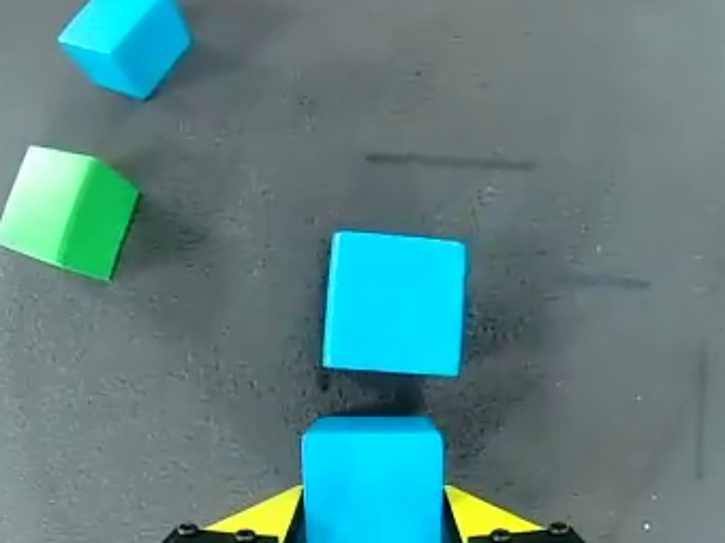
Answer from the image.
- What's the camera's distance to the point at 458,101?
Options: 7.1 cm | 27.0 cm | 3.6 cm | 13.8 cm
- 13.8 cm
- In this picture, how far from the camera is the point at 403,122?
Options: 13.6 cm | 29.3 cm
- 13.6 cm
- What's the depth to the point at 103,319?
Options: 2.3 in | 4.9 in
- 4.9 in
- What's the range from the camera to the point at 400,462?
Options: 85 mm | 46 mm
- 85 mm
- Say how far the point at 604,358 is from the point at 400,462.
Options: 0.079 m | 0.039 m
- 0.079 m
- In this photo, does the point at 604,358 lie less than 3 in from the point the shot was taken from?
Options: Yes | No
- No
